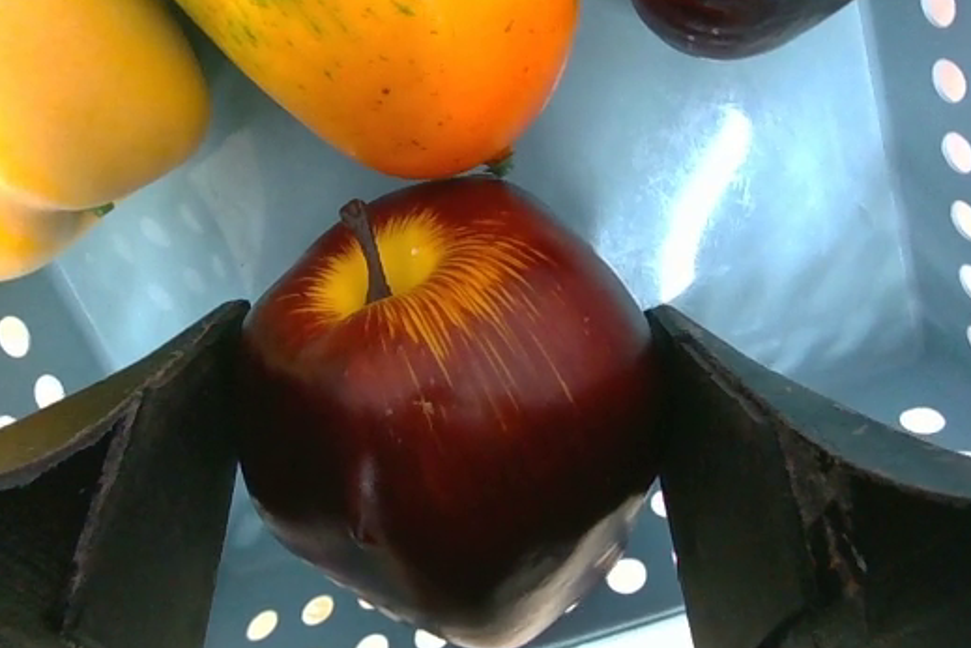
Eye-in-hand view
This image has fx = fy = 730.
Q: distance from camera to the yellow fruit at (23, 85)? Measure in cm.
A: ~10.5 cm
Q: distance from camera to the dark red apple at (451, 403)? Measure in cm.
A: ~9.9 cm
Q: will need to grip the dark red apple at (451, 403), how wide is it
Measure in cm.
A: ~7.3 cm
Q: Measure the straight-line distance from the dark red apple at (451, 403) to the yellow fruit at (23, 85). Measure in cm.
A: ~7.6 cm
